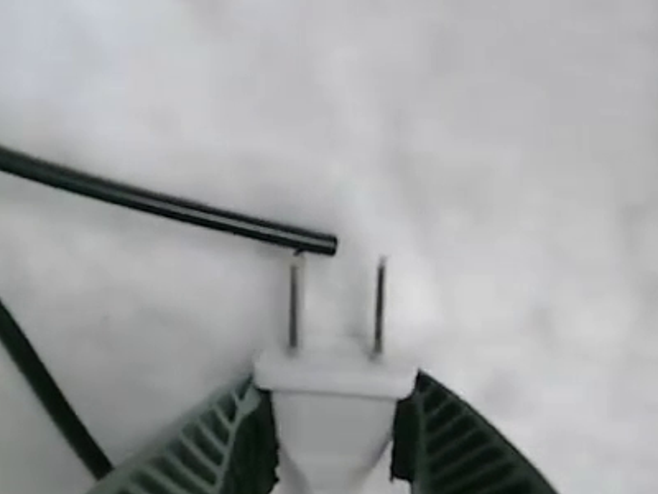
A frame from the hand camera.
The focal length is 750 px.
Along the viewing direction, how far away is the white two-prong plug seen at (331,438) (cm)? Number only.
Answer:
11.8
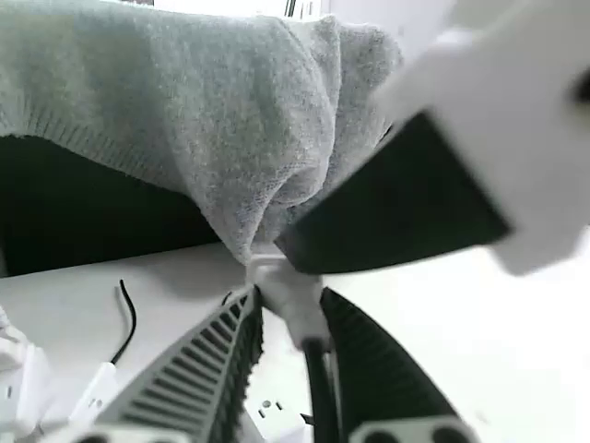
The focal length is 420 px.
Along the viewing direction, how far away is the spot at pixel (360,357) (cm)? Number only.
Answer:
9.7
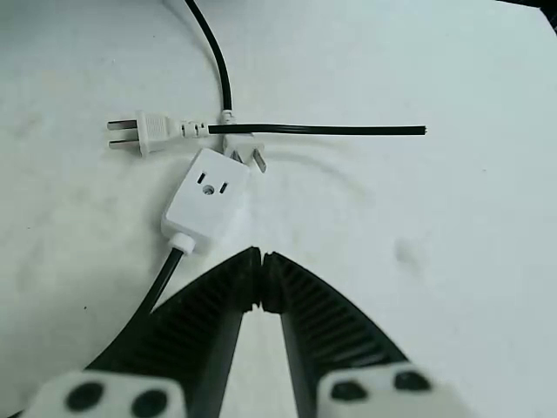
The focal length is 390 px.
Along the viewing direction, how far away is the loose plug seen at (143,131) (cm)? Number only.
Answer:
20.4
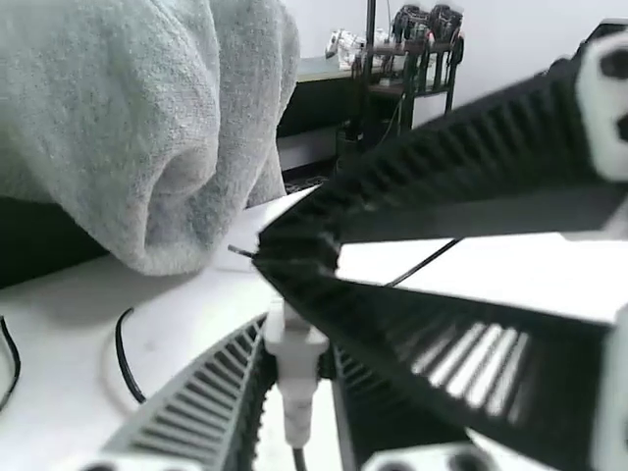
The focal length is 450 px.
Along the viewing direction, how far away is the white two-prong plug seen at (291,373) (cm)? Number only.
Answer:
11.3
